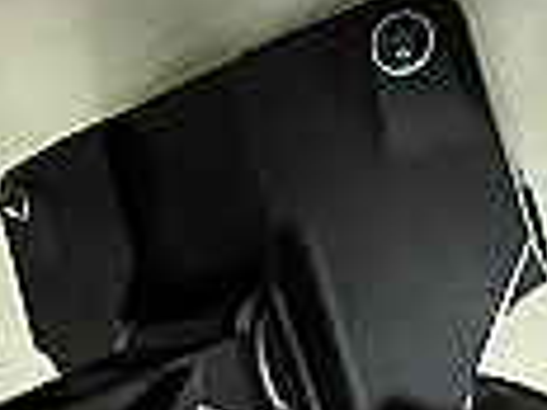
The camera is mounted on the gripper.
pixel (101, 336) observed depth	559 mm.
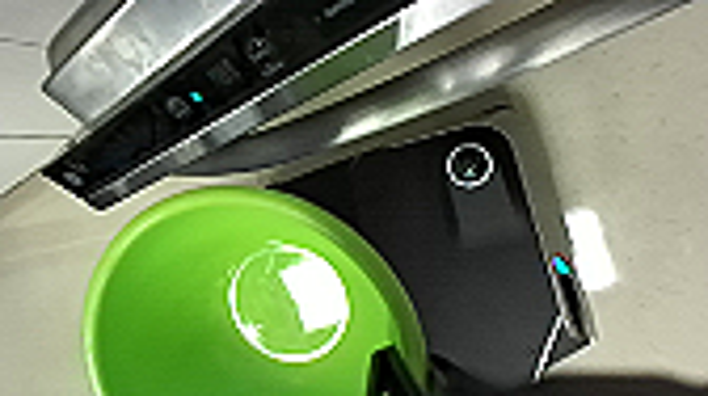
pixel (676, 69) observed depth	590 mm.
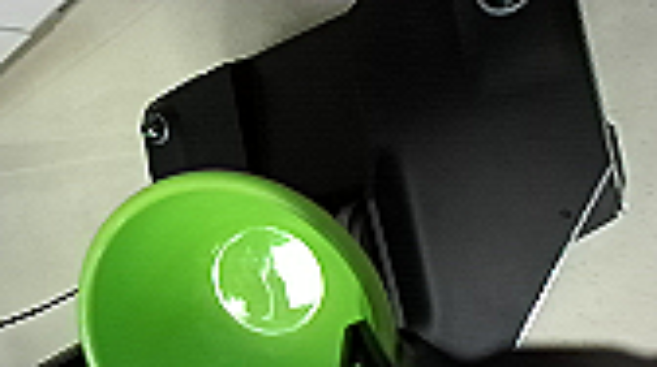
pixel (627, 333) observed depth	593 mm.
